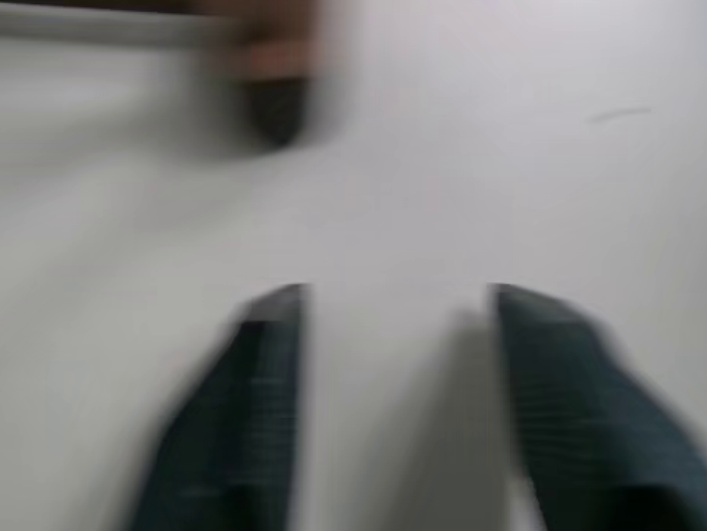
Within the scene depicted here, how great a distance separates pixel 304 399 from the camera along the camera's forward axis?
0.093 metres

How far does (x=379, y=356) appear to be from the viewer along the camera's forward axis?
0.100m

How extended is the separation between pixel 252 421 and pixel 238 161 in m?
0.062

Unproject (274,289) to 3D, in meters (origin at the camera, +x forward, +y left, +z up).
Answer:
(0.101, 0.014, -0.004)

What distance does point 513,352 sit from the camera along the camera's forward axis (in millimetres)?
91

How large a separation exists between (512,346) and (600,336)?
15 millimetres

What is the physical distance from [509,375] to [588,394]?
28mm

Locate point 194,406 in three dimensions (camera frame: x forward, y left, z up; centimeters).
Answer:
(7.4, 2.0, -1.8)

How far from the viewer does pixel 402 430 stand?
0.096 metres

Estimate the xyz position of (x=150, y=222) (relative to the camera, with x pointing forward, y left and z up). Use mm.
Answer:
(107, 38, 8)

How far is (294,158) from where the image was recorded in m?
0.120

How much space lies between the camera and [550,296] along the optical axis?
107mm

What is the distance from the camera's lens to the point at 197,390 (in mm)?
78

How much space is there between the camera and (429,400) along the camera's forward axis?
9.9 cm

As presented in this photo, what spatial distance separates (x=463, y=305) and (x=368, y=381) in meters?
0.023

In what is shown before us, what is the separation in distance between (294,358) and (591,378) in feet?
0.154

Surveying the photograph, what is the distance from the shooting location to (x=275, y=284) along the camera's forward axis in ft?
0.333
